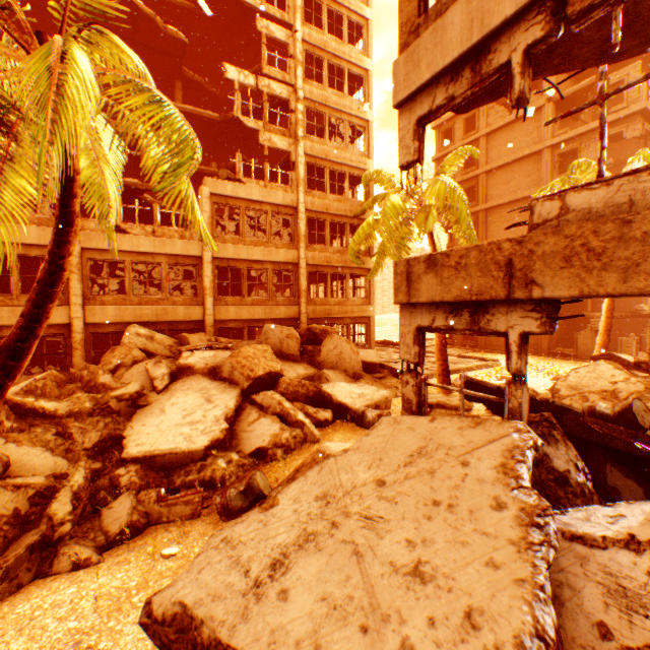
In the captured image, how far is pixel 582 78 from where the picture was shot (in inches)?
995

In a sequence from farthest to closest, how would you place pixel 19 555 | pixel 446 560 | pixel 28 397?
pixel 28 397 → pixel 19 555 → pixel 446 560

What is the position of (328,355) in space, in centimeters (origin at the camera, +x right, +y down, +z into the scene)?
(14, 124, 1297)

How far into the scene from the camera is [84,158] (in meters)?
5.49

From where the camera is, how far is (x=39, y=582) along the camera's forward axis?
472 cm

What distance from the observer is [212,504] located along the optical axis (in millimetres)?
6582

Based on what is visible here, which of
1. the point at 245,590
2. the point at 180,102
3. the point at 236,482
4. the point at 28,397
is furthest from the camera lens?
the point at 180,102

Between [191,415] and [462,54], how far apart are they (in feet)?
29.5

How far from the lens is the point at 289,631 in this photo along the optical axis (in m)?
1.95

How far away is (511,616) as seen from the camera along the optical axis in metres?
1.73

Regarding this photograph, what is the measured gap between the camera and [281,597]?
85.0 inches

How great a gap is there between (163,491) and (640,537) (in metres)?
6.94

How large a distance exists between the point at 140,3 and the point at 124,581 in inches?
921

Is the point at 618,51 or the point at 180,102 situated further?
the point at 180,102

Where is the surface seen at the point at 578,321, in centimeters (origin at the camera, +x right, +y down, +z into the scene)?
(2105, -30, 2700)

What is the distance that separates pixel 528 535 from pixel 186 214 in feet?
20.6

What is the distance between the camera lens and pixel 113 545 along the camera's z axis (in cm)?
551

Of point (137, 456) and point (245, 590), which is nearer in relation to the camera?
point (245, 590)

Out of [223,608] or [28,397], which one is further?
[28,397]

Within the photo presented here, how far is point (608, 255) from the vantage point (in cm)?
281

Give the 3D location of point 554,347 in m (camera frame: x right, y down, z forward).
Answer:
(16.80, 1.68, 23.84)

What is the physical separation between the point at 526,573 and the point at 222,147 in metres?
27.3

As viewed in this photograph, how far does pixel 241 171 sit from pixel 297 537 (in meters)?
16.9
